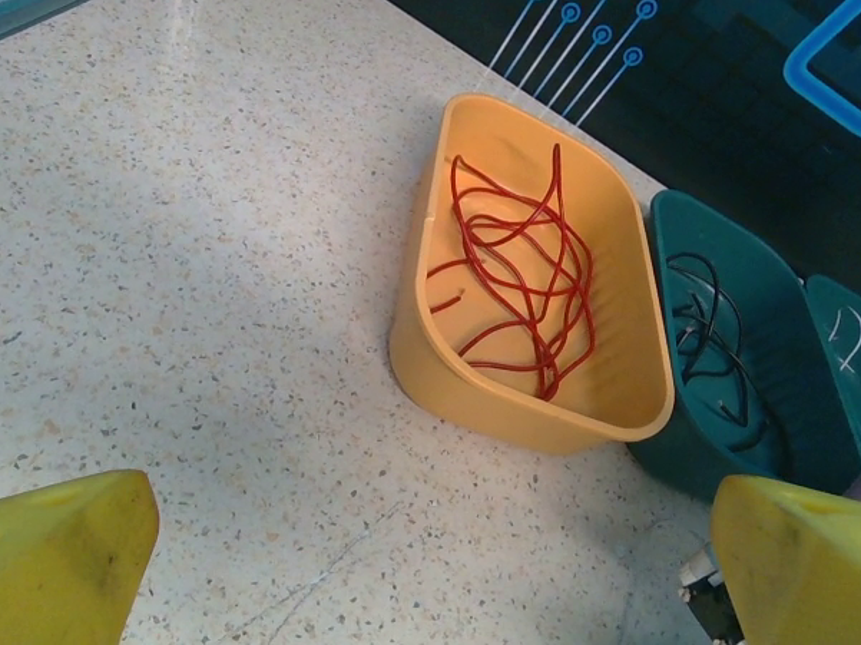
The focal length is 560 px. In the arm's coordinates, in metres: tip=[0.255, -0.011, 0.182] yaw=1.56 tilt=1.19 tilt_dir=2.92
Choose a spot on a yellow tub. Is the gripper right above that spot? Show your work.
Yellow tub: pixel (439, 373)
Where the gripper would land: (226, 629)
Offset right in the image ≈ 0.067 m
Offset up in the image ≈ 0.108 m
Image right, in the arm's axes = (cos(yaw), sin(yaw)) = (cos(1.56), sin(1.56)) = (0.011, 1.000)
Image up, in the arm's axes = (-sin(yaw), cos(yaw)) = (-1.000, 0.011)
Move = offset right × image right + offset up × image up = 0.067 × (0.011, 1.000) + 0.108 × (-1.000, 0.011) = (-0.107, 0.068) m
Target = tip + move = (0.255, -0.011) + (-0.107, 0.068) = (0.148, 0.057) m
Distance to move = √((-0.107)² + 0.068²) = 0.127 m
Lined up (within 0.02 m)? 0.127 ≥ 0.02, so no
